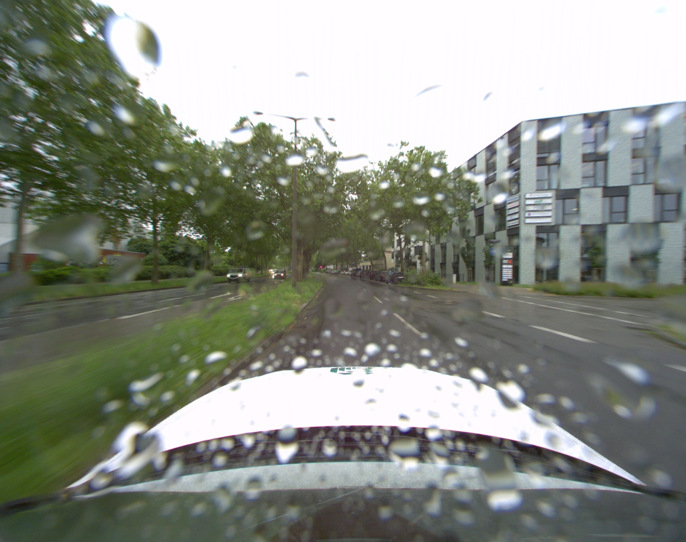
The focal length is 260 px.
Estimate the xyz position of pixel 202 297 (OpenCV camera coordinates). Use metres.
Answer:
(-8.04, 1.54, 14.21)

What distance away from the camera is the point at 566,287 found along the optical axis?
17146mm

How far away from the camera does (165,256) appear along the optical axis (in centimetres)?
4412

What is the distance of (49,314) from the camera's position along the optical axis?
888 centimetres

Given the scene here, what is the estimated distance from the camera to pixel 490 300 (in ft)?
42.0

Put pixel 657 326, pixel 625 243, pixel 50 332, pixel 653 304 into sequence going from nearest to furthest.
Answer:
1. pixel 50 332
2. pixel 657 326
3. pixel 653 304
4. pixel 625 243

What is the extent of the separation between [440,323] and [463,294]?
9525 mm

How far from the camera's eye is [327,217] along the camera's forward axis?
33.2m

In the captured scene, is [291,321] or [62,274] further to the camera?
[62,274]

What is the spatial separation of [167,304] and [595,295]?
24611 mm

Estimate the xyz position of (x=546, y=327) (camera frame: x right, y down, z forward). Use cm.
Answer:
(522, 151, 673)

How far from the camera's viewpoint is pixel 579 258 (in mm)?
26601

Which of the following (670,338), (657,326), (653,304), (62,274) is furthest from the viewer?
(62,274)

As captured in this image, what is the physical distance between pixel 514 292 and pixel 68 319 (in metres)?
22.2

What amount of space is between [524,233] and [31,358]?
34394mm

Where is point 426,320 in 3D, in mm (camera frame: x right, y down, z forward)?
(2414, 1539, 7862)

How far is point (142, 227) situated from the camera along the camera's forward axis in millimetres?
25323

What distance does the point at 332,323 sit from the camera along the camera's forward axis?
7.57m

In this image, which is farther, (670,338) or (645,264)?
(645,264)

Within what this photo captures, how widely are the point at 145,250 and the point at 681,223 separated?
69677 millimetres

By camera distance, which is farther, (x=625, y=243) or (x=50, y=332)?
(x=625, y=243)

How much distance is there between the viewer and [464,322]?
24.4ft

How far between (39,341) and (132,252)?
48.4m
